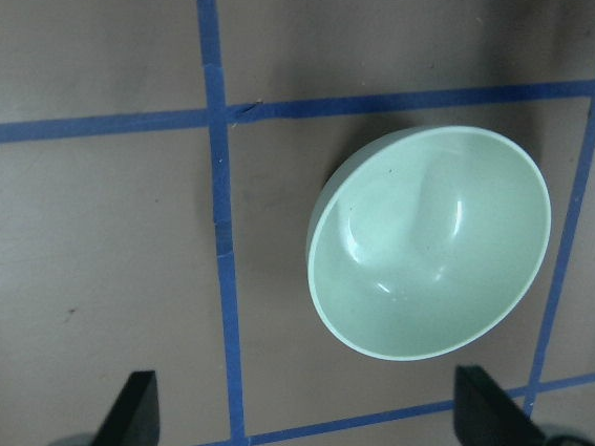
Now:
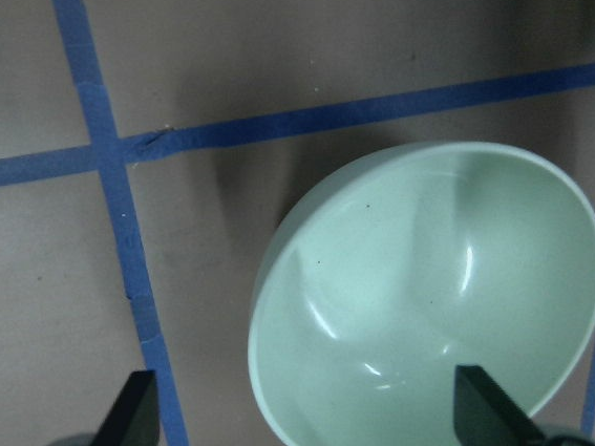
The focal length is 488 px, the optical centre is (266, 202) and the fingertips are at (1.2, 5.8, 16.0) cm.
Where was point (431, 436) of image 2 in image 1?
[422, 334]
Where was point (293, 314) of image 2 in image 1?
[330, 245]
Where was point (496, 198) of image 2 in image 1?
[481, 171]
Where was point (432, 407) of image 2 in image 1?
[424, 317]
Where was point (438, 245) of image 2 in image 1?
[436, 204]
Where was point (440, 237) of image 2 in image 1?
[438, 199]
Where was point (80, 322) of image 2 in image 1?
[179, 236]
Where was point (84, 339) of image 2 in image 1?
[179, 249]
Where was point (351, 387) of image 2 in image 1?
[368, 298]
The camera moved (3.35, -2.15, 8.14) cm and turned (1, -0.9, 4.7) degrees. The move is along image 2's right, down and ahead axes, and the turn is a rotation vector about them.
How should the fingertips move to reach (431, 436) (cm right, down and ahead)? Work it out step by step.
Match in image 1: (422, 334)
Lens distortion: small
Corrected for the turn = (422, 334) rotated by (-1, 0.9, -4.7) degrees = (442, 330)
Parallax in y = 330 - 436 = -106 px
Pixels from centre = 330 - 202 = 128 px
Depth = (focal length * move down - pixels from centre * move ahead) / parallax = (488 * (-2.15) - 128 * 8.14) / (-106) = (-1049.2 - 1041.92) / (-106) = -2091.12 / (-106) = 19.7 cm
Right of the camera = (x - centre x) * depth / focal length = (431 - 266) * 19.7 / 488 = 6.7 cm
Down from the camera = (y - centre y) * depth / focal length = (436 - 202) * 19.7 / 488 = 9.4 cm
Offset = (right, down, depth) - fingertips = (6.7, 9.4, 19.7) - (1.2, 5.8, 16.0) = (5.5, 3.6, 3.7) cm
If I closed now, would that point be between the fingertips? no
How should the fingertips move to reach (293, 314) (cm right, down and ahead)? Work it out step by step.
Match in image 1: (330, 245)
Lens distortion: small
Corrected for the turn = (330, 245) rotated by (-1, 0.9, -4.7) degrees = (342, 248)
Parallax in y = 248 - 314 = -66 px
Pixels from centre = 248 - 202 = 46 px
Depth = (focal length * move down - pixels from centre * move ahead) / parallax = (488 * (-2.15) - 46 * 8.14) / (-66) = (-1049.2 - 374.44) / (-66) = -1423.64 / (-66) = 21.6 cm
Right of the camera = (x - centre x) * depth / focal length = (293 - 266) * 21.6 / 488 = 1.2 cm
Down from the camera = (y - centre y) * depth / focal length = (314 - 202) * 21.6 / 488 = 5.0 cm
Offset = (right, down, depth) - fingertips = (1.2, 5.0, 21.6) - (1.2, 5.8, 16.0) = (0.0, -0.8, 5.6) cm
If I closed now, would that point be between the fingertips? no
